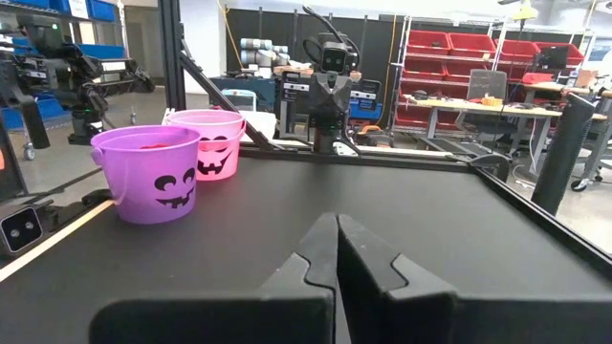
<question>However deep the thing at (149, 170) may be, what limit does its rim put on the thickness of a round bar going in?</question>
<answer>About 0.14 m.</answer>
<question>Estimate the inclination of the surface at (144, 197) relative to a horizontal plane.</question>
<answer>About 84 degrees.</answer>
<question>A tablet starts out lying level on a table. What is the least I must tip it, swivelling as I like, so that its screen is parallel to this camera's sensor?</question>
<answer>About 69 degrees.</answer>
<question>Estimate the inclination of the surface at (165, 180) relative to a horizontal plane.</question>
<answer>About 84 degrees.</answer>
